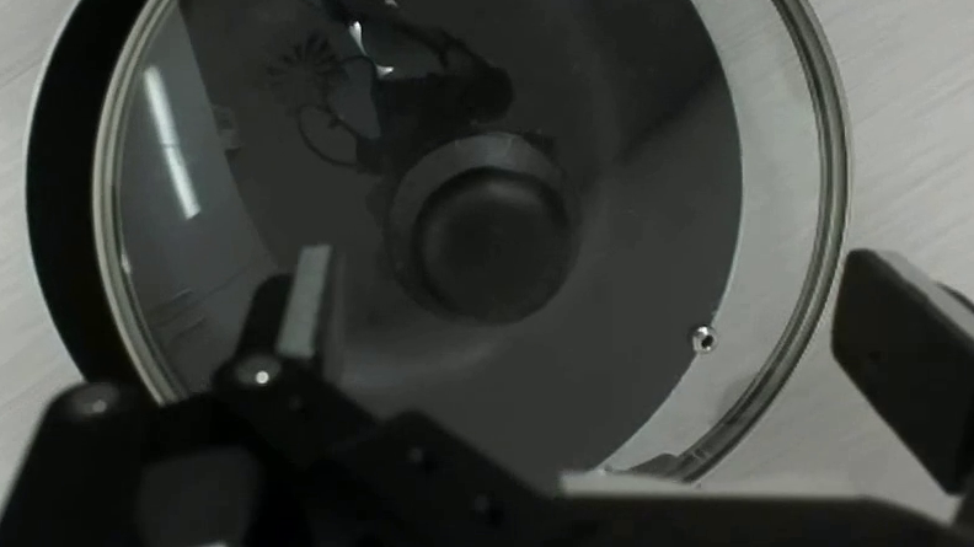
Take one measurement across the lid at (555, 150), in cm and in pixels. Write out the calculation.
Physical span: about 23.3 cm
Endpoints: (122, 59), (844, 212)
Span in pixels = sqrt((844 - 122)^2 + (212 - 59)^2) = 738 px
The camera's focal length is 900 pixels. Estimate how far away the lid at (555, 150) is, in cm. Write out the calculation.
Distance from the camera = focal length * physical span / span in pixels = 900 * 23.3 / 738 = 28.4 cm
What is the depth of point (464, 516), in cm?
8.5
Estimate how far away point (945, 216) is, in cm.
43.5
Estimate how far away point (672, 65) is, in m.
0.292
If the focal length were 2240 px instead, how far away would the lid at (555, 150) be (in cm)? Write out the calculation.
Distance from the camera = focal length * physical span / span in pixels = 2240 * 23.3 / 738 = 70.7 cm
